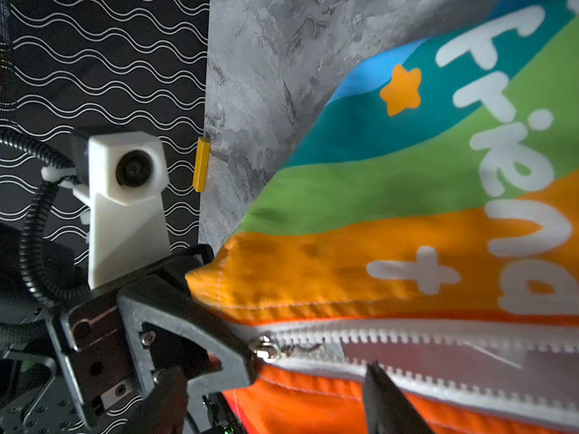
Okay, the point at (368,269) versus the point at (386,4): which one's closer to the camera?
the point at (368,269)
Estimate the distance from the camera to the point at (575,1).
9.3 centimeters
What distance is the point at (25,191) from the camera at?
48.0 centimeters
